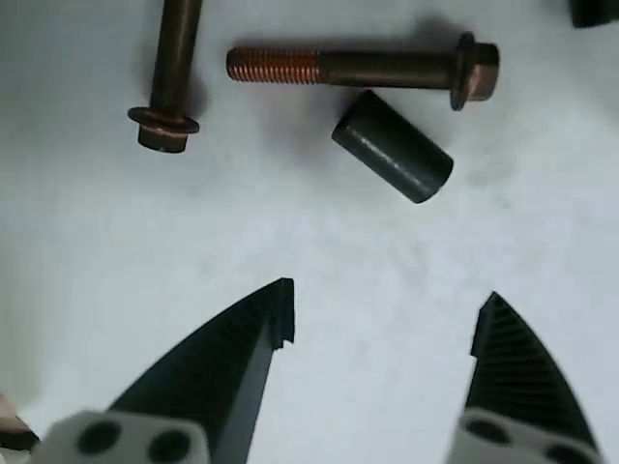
Operator: Camera distance of the point at (441, 393)?
1. 411 mm
2. 187 mm
Robot: 2
Operator: Estimate how far the point at (499, 370) lies from the point at (162, 310) in the physical scene.
1. 128 mm
2. 75 mm
3. 219 mm
Robot: 1
Operator: which is deeper the point at (378, 148) or the point at (571, 368)
1. the point at (571, 368)
2. the point at (378, 148)
Robot: 1
Operator: Estimate how far from the lens the point at (188, 283) is.
1. 467 mm
2. 100 mm
3. 279 mm
4. 167 mm
Robot: 4
